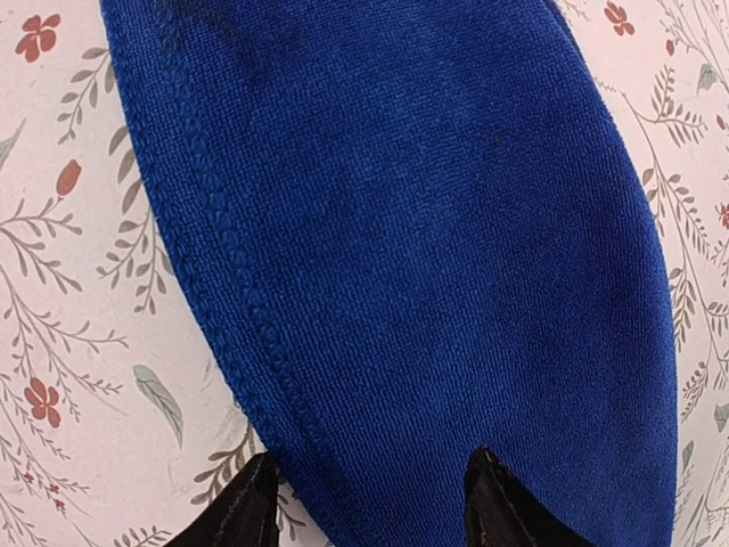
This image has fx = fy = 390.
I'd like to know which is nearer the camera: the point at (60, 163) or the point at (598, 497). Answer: The point at (60, 163)
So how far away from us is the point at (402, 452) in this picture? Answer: 97 mm
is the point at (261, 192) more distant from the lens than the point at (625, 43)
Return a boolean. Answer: False
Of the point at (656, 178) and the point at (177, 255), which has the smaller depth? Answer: The point at (177, 255)
